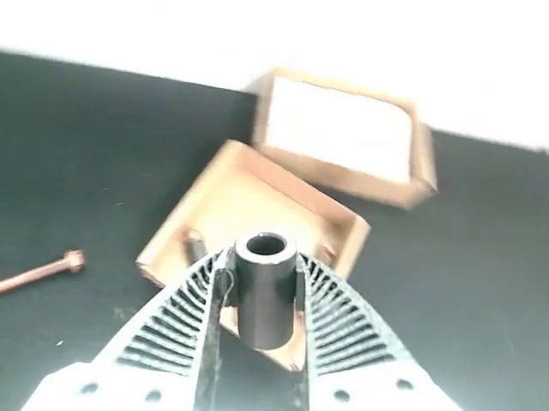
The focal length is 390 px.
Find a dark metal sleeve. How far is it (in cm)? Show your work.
Pixel: (258, 323)
Opposite edges: (265, 232), (265, 348)
Apparent span = 348 - 232 = 116 px
Physical span: about 4.0 cm
Distance = focal length * physical span / apparent span = 390 * 4.0 / 116 = 13.4 cm
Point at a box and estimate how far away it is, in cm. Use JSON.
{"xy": [405, 194], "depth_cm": 42.2}
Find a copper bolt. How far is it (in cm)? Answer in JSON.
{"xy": [73, 261], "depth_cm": 34.5}
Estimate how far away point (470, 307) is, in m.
0.415
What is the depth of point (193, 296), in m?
0.108
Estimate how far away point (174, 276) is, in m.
0.361
